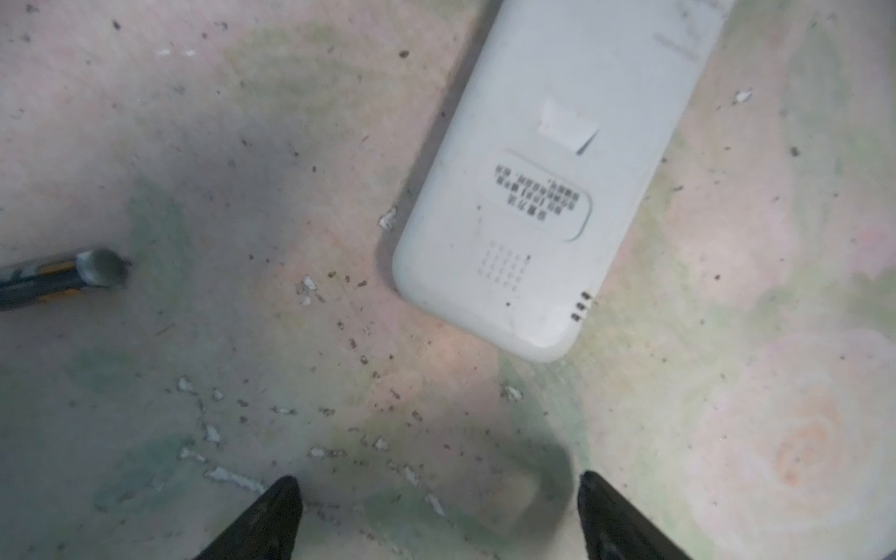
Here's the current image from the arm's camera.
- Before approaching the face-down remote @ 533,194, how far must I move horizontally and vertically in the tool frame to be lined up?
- Move the gripper 2.7 cm to the right and 7.5 cm up.
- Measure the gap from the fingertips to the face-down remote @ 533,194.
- 8.3 cm in a straight line.
